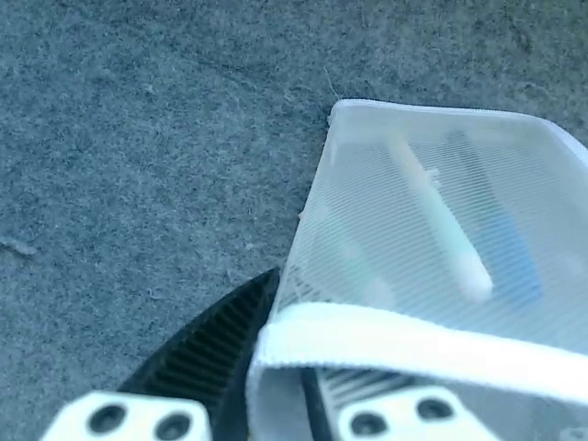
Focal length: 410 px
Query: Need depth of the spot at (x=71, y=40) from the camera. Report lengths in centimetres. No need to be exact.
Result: 27
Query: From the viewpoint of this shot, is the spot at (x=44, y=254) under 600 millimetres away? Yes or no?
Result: yes
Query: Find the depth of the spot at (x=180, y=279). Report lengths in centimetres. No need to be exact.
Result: 28
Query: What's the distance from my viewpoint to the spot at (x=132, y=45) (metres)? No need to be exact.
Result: 0.27
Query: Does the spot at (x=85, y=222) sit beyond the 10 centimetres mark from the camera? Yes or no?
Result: yes
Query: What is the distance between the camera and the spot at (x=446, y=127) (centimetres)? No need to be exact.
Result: 27
